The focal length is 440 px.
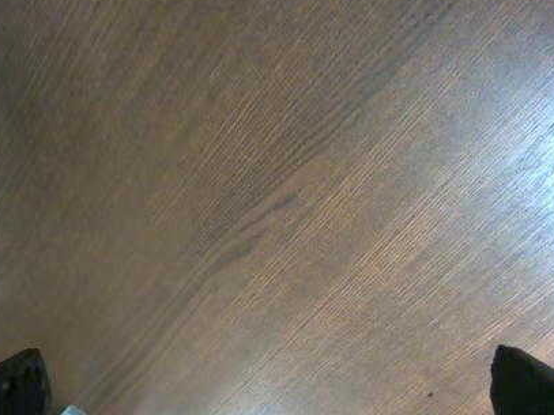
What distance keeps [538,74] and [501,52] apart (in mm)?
27

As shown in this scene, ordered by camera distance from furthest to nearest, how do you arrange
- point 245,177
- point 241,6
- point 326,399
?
point 326,399 → point 245,177 → point 241,6

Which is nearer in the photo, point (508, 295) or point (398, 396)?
point (508, 295)

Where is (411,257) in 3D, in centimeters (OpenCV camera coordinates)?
(9.8, 3.7, 32.6)

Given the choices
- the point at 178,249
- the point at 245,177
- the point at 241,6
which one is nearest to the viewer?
the point at 241,6

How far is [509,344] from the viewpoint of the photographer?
0.338 meters

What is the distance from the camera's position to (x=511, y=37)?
0.279 m

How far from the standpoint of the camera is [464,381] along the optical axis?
35.2 centimetres

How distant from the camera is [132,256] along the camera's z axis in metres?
0.346

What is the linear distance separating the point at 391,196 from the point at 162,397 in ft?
0.861

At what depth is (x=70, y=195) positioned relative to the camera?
33.6 cm

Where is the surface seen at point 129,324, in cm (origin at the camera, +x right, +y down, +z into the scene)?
(-12.4, 9.8, 36.5)

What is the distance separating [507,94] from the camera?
0.948 ft

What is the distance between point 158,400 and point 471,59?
1.198 feet

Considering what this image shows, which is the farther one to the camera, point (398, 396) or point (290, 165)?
point (398, 396)

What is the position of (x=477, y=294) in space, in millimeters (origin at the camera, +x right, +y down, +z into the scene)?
(148, 64, 330)

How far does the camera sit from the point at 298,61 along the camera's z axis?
0.294m

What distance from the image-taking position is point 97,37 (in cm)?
30.0

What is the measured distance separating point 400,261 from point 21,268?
307mm

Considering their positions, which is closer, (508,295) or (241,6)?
(241,6)

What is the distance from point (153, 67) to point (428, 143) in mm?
195

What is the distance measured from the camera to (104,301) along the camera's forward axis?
1.183 ft

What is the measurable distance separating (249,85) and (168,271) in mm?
157
